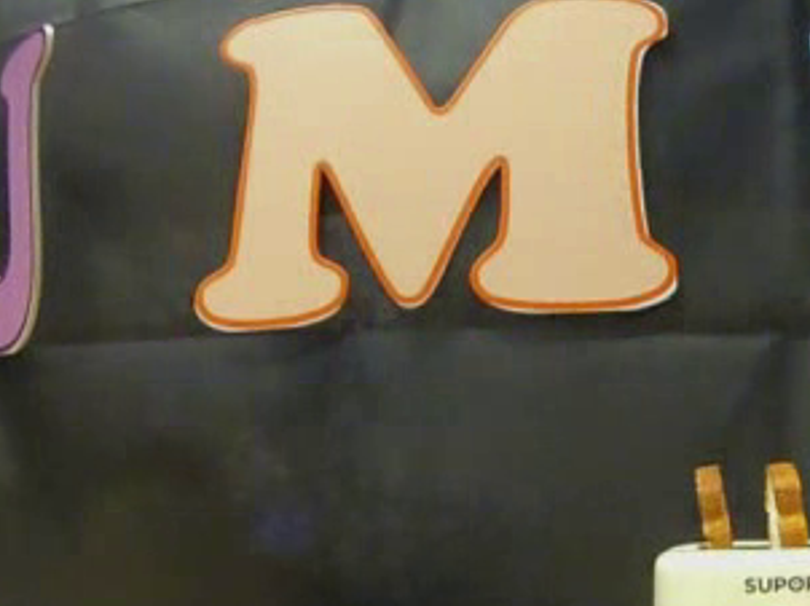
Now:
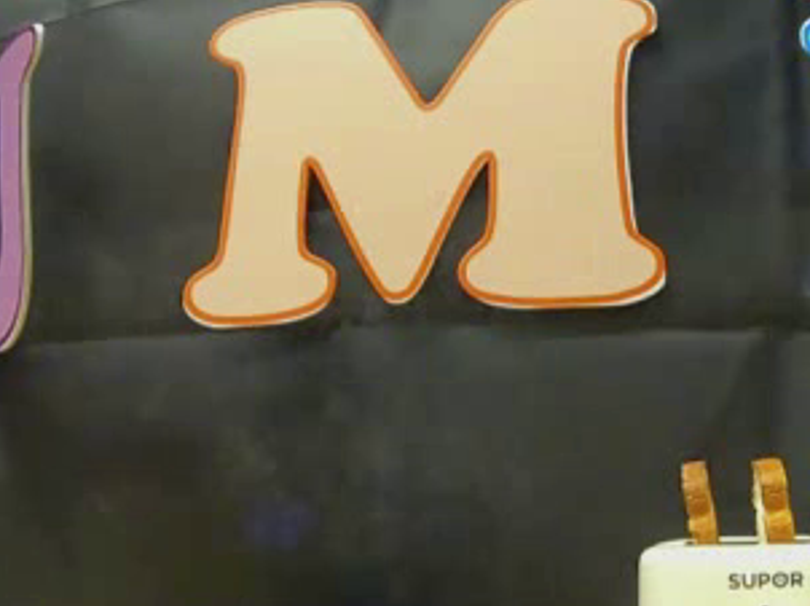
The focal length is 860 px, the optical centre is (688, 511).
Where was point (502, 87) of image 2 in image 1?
[514, 91]
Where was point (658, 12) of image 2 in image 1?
[668, 16]
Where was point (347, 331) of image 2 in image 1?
[358, 335]
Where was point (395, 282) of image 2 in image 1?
[407, 286]
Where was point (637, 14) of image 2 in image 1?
[647, 19]
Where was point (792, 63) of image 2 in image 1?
[802, 68]
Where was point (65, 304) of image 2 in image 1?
[75, 307]
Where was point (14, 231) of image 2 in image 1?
[23, 234]
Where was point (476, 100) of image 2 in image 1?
[487, 104]
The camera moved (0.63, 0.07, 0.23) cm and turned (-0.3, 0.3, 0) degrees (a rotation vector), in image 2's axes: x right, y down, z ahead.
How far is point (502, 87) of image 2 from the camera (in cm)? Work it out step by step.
Same point in image 1: (514, 91)
Lens distortion: too large to triangulate
Depth ~ 65.6 cm
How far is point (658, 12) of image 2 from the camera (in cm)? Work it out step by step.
Same point in image 1: (668, 16)
Lens distortion: too large to triangulate
Depth ~ 66.3 cm
